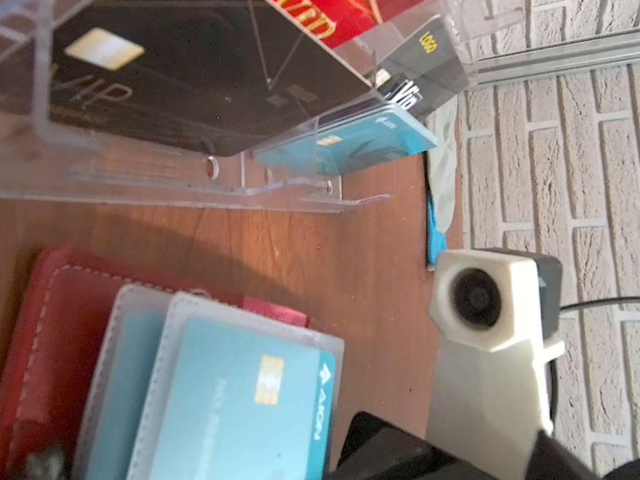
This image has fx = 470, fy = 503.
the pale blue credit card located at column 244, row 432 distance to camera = 0.10 m
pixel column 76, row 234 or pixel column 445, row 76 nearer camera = pixel column 76, row 234
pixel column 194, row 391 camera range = 0.10 m
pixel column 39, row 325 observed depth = 0.10 m
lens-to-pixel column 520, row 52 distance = 0.76 m
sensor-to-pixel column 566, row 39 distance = 0.72 m
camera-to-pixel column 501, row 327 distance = 0.17 m
